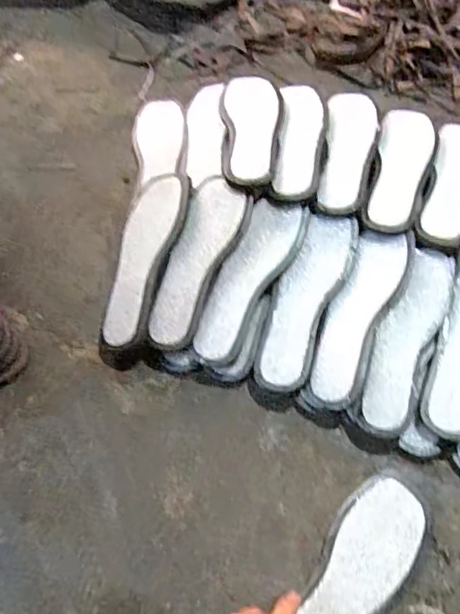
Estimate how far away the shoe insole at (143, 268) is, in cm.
60.5
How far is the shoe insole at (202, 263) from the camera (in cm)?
59.8
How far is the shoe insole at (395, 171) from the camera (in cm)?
65.3
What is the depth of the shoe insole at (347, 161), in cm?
66.3
